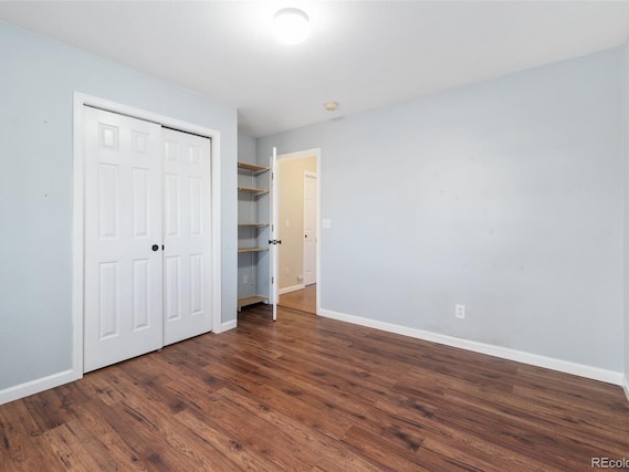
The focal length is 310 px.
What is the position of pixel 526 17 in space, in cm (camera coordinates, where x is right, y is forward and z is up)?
(138, 202, 143)

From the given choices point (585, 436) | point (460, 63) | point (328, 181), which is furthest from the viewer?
point (328, 181)

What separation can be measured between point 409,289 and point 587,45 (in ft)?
8.15

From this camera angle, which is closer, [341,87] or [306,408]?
[306,408]

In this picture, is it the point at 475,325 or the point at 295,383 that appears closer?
the point at 295,383

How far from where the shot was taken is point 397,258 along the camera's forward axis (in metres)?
3.46

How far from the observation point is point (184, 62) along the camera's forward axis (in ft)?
8.36

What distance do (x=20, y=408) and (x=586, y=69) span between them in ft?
15.8

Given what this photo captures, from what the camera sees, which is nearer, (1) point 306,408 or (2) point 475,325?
(1) point 306,408

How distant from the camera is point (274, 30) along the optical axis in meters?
2.07

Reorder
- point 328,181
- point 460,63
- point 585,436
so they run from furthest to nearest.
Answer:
point 328,181 > point 460,63 > point 585,436

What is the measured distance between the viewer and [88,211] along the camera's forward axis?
244 centimetres

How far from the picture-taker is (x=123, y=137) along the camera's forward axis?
2.63 m

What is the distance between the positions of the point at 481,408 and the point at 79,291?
306 centimetres

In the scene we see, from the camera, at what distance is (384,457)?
1.60m

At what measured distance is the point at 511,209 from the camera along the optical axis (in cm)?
278

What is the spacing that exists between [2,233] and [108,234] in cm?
65

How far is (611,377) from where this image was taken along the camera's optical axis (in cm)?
238

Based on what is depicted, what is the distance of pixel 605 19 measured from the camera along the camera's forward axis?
204cm

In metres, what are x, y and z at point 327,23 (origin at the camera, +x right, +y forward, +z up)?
(0.09, 2.06, 1.43)

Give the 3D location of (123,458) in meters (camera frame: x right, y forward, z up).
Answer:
(-1.00, 1.57, -1.16)

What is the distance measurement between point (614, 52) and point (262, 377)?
12.1 feet

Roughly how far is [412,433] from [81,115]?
128 inches
